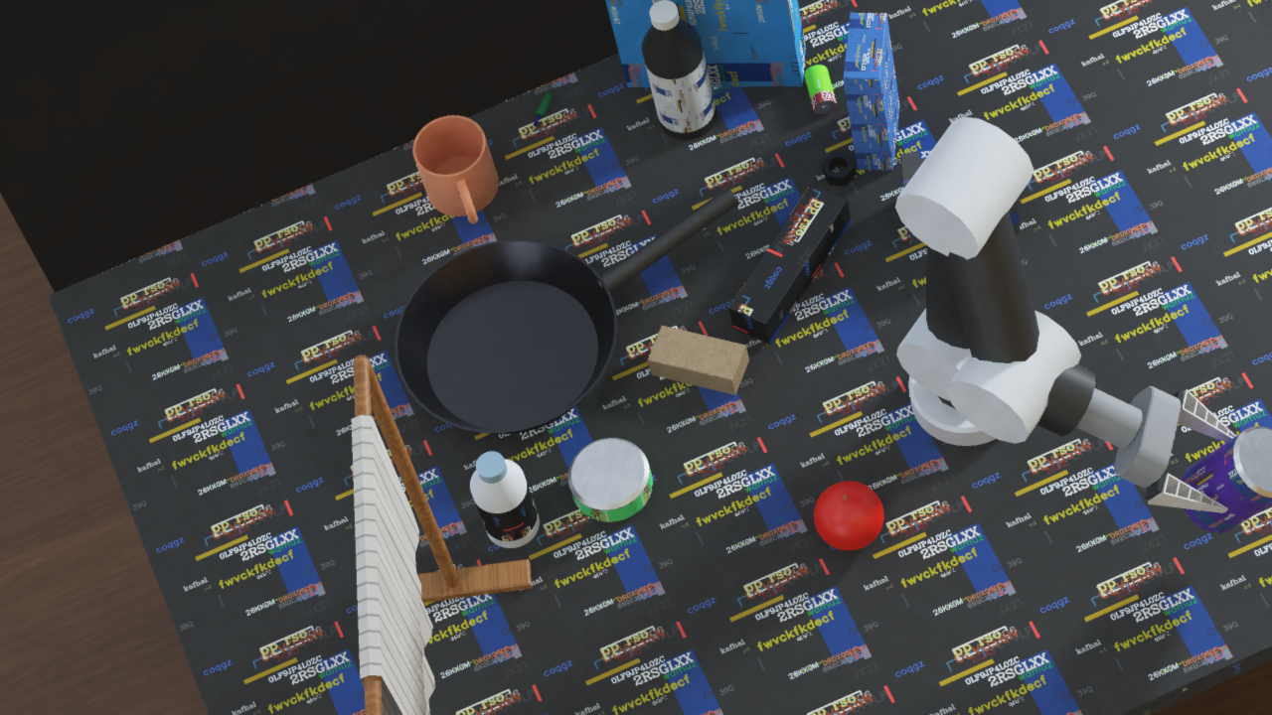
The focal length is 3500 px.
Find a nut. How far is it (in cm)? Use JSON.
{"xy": [842, 176], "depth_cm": 378.1}
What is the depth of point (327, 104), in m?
4.085
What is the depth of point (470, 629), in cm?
358.3
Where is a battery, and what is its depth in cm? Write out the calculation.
Location: (820, 89)
Endpoints: (814, 65), (826, 113)
Size in pixels = sqrt((826 - 814)^2 + (113 - 65)^2) = 49 px
True size ≈ 5.7 cm
Distance = focal length * true size / size in pixels = 3500 * 5.7 / 49 = 407.1 cm
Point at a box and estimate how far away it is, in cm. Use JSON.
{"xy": [872, 90], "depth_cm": 366.9}
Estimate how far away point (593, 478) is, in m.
3.612
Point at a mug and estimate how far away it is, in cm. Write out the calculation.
Location: (456, 166)
Endpoints: (423, 182), (491, 158)
Size in pixels = sqrt((491 - 423)^2 + (182 - 158)^2) = 72 px
True size ≈ 7.8 cm
Distance = focal length * true size / size in pixels = 3500 * 7.8 / 72 = 379.2 cm
